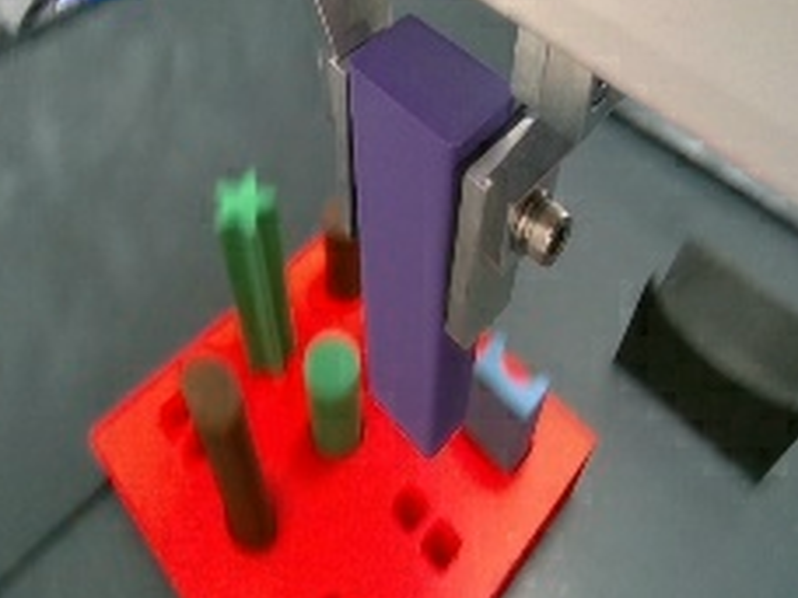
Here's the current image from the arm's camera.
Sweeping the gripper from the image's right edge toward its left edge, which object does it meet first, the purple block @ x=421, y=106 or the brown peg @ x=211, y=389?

the purple block

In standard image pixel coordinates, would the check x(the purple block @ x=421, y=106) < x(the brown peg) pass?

no

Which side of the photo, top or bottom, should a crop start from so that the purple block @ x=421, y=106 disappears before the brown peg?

top

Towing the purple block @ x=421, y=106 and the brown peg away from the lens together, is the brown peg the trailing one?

no

